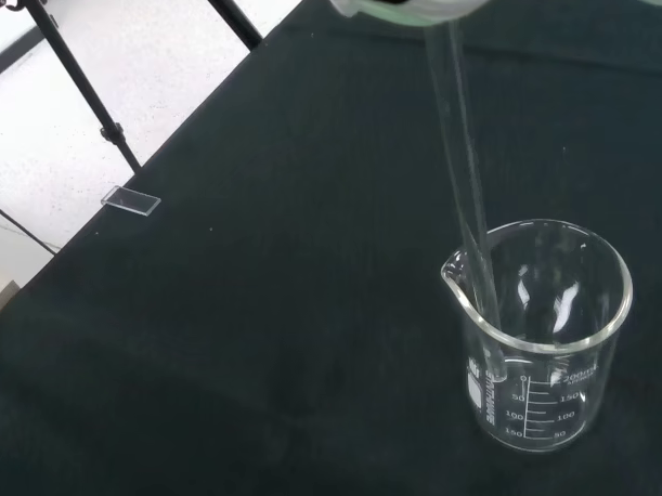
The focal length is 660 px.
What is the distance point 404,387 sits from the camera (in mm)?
360

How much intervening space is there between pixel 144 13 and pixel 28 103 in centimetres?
53.1

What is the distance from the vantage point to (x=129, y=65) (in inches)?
83.62

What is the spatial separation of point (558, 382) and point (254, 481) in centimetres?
16.2

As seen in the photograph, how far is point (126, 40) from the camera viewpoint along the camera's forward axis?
2.233 m

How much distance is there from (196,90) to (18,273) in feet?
2.389

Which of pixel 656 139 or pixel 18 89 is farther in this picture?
pixel 18 89

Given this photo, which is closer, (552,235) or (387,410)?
(552,235)

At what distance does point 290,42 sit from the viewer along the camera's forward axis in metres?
0.616

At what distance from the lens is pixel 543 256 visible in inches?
11.85

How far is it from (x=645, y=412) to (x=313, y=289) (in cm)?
19.4

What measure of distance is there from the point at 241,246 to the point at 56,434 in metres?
0.161

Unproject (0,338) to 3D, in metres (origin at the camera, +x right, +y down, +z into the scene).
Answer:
(-0.216, 0.059, 0.437)

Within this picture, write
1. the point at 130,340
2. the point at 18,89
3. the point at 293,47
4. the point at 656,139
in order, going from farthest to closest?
the point at 18,89 → the point at 293,47 → the point at 656,139 → the point at 130,340

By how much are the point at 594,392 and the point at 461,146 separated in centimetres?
23.0

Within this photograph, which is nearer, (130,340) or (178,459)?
(178,459)

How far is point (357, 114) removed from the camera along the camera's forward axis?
526mm

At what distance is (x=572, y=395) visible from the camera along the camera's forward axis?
0.282 meters

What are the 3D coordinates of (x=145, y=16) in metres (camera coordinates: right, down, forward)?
(-0.642, -0.804, 2.315)

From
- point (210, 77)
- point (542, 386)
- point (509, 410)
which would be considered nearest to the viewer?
point (542, 386)

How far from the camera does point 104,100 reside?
2011 mm

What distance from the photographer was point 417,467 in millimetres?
330

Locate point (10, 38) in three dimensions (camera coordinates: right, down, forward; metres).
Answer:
(-1.079, -0.707, 2.248)
